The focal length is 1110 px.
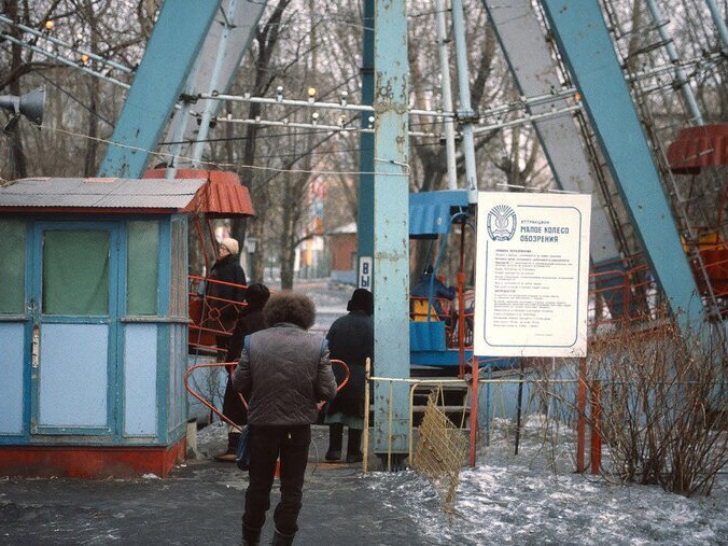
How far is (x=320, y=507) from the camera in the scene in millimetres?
9722

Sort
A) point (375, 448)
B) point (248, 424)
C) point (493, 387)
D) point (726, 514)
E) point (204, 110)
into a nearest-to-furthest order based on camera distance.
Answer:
point (248, 424) < point (726, 514) < point (375, 448) < point (493, 387) < point (204, 110)

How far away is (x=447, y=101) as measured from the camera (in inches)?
812

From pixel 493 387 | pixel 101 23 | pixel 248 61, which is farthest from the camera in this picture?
pixel 248 61

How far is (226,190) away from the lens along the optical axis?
59.7 feet

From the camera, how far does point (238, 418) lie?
1221 centimetres

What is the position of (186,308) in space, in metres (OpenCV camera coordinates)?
(-1.91, 0.38, 11.98)

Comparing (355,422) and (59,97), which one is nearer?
(355,422)

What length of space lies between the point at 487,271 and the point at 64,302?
413cm

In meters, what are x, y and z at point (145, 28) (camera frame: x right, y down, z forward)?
(-4.59, -5.15, 23.36)

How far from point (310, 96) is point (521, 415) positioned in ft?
20.3

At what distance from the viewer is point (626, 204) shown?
15.2 metres

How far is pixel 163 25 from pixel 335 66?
22594mm

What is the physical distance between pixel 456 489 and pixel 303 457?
2.45 meters

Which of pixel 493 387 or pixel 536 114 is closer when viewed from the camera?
pixel 493 387

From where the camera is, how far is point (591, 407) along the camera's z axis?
10.6 m

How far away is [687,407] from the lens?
10.1 meters

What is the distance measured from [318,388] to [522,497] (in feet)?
10.3

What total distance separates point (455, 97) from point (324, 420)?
1000 inches

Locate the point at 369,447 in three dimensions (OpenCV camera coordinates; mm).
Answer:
(71, 2082, 13219)

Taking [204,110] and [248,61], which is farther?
[248,61]

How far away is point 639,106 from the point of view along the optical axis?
66.0ft

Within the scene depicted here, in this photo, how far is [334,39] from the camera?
3554 centimetres
